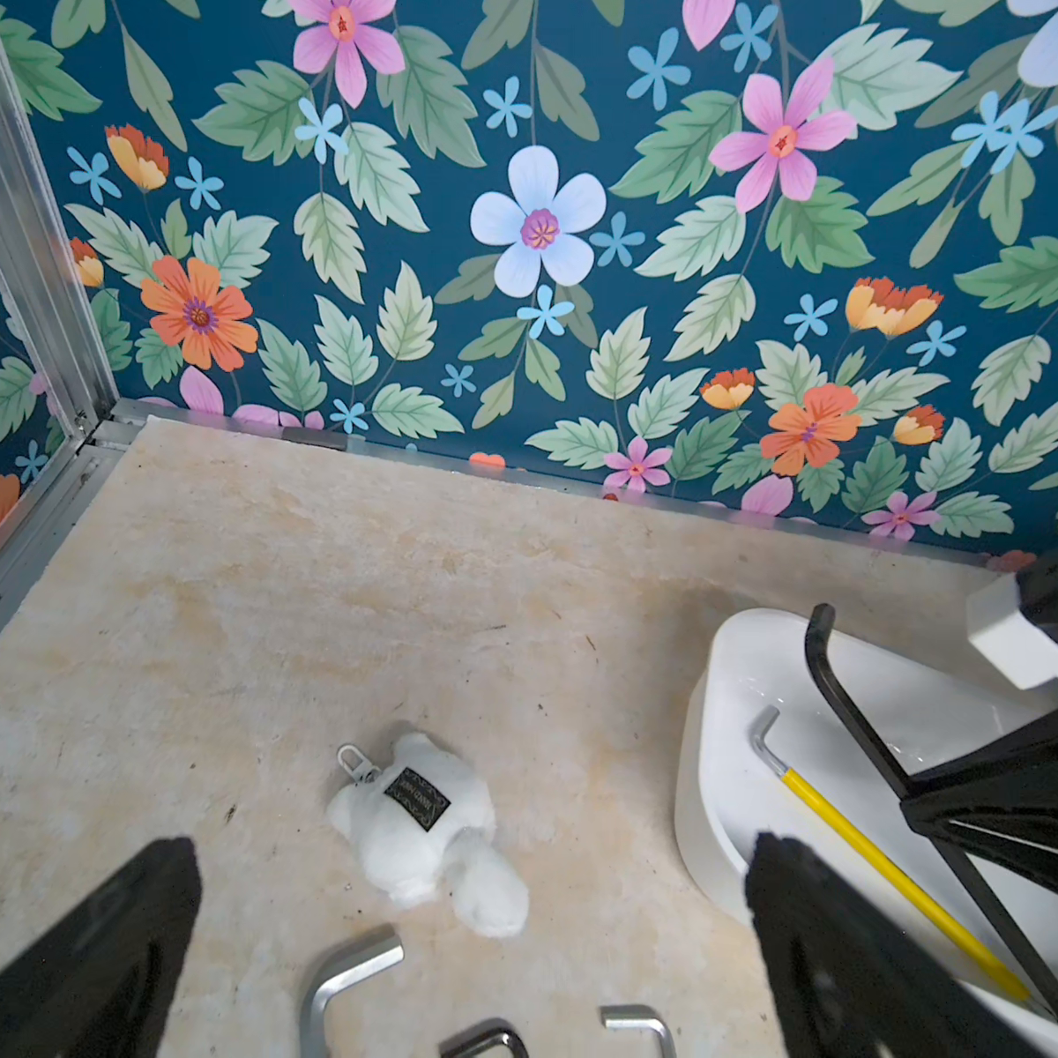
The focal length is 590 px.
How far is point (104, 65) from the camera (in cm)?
35.3
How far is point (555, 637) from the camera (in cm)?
41.0
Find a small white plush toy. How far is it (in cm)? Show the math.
Position in the image: (415, 821)
Opposite edges: (376, 774), (517, 933)
Apparent span = √((517 - 376)² + (933 - 774)²) = 213 px
Actual span ≈ 9.4 cm
Depth = focal length × actual span / apparent span = 590 × 9.4 / 213 = 26.0 cm
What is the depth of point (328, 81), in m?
0.349
